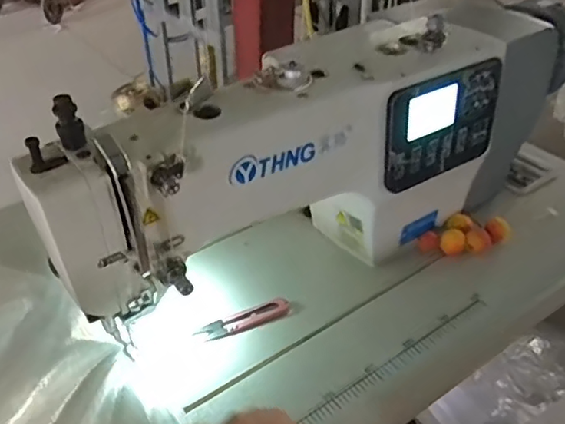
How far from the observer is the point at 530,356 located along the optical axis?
1007mm

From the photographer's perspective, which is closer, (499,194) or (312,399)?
(312,399)

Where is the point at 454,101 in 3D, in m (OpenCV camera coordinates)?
(0.160, -0.103, 0.533)

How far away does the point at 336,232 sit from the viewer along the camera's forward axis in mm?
632

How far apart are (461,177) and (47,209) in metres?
0.456

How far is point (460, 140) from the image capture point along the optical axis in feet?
1.851

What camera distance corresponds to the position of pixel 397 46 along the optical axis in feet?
1.761

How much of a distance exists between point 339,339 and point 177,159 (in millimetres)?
277

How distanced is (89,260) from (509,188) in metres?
0.544

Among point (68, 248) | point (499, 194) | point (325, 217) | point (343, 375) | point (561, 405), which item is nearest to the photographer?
point (68, 248)

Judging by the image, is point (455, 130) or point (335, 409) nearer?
point (335, 409)

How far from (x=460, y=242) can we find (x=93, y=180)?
410 mm

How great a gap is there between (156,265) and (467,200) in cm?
39.6

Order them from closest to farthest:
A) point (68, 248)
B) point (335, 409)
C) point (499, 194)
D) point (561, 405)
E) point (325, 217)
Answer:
1. point (68, 248)
2. point (335, 409)
3. point (325, 217)
4. point (499, 194)
5. point (561, 405)

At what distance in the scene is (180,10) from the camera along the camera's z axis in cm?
184.0

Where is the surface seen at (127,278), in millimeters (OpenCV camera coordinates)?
(-123, 53, 429)

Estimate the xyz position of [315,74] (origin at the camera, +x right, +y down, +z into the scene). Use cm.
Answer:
(2.8, -12.1, 50.0)

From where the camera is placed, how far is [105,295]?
1.411ft

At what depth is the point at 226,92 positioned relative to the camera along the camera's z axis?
0.486 m

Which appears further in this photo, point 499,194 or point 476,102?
point 499,194

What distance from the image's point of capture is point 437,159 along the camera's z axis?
0.557 meters

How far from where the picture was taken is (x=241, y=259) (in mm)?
635

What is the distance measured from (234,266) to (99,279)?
0.753ft
